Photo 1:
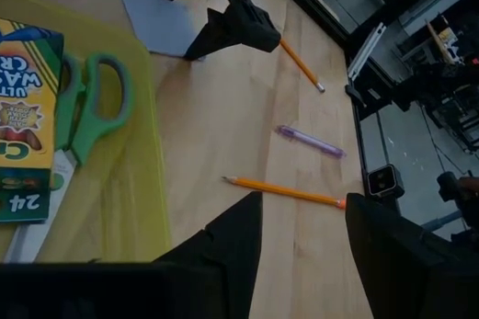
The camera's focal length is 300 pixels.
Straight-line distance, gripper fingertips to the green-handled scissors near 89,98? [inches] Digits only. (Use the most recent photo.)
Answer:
8.0
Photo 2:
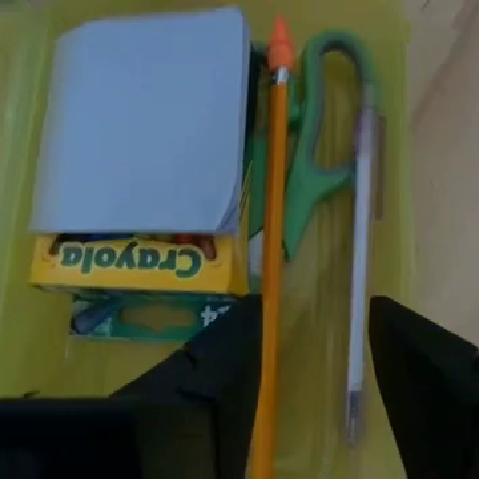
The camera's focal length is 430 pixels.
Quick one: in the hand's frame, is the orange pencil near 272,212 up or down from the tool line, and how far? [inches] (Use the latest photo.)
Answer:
0.3 up
